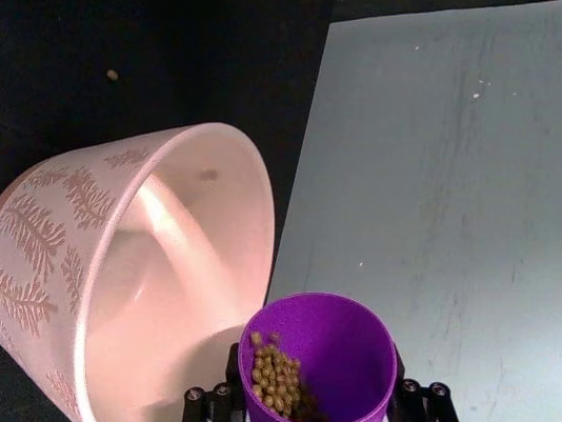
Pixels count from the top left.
the single loose bean at <111, 75> depth value	8.1 inches
farthest of the bowl at <52, 236> and the cup at <342, 358>	the cup
the point at <541, 253> depth estimate	25.0 inches
